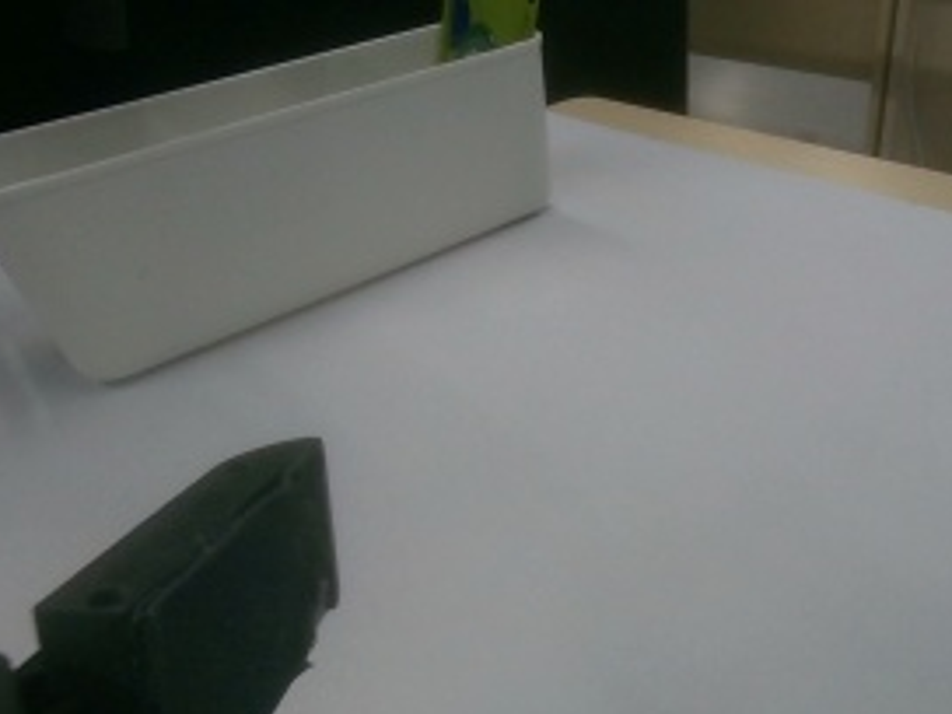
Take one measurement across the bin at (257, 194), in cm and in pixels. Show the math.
Physical size ≈ 26.1 cm
Opposite edges: (4, 272), (545, 113)
Apparent size = √((545 − 4)² + (272 − 113)²) = 564 px
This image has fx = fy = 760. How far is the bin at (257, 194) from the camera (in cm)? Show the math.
Depth = focal length × physical size ÷ apparent size = 760 × 26.1 ÷ 564 = 35.2 cm
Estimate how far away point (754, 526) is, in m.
0.243
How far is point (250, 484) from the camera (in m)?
0.078
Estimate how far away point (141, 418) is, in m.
0.327
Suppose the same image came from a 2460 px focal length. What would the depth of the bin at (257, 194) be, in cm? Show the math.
Depth = focal length × physical size ÷ apparent size = 2460 × 26.1 ÷ 564 = 113.8 cm
